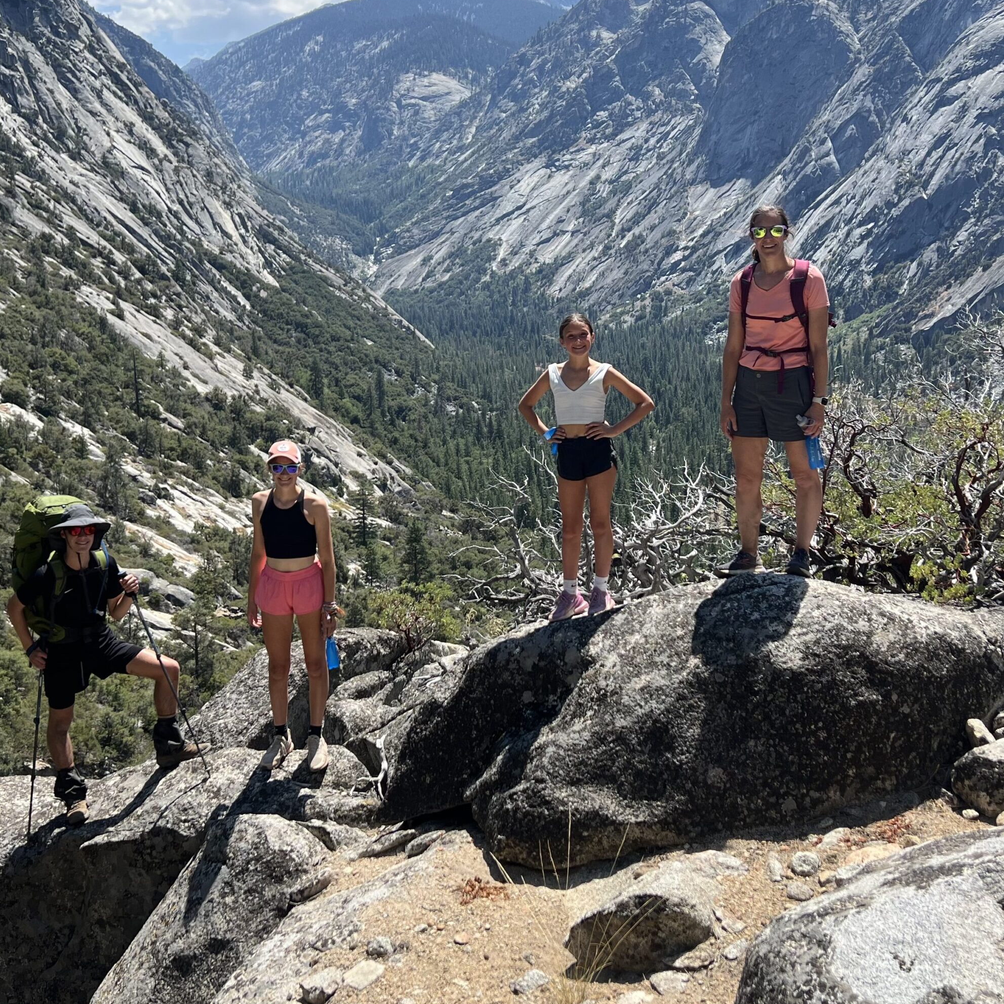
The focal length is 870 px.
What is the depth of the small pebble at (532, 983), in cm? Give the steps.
Edges: (512, 991), (547, 974)
Real size ≈ 24.8 cm
Size in the image = √((547 - 512)² + (991 - 974)²) = 39 px
Depth = focal length · real size / size in the image = 870 · 24.8 / 39 = 553.2 cm
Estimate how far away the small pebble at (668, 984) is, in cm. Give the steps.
Edges: (650, 984), (689, 978)
Real size ≈ 23.3 cm
Size in the image = √((689 - 650)² + (984 - 978)²) = 39 px
Depth = focal length · real size / size in the image = 870 · 23.3 / 39 = 519.8 cm
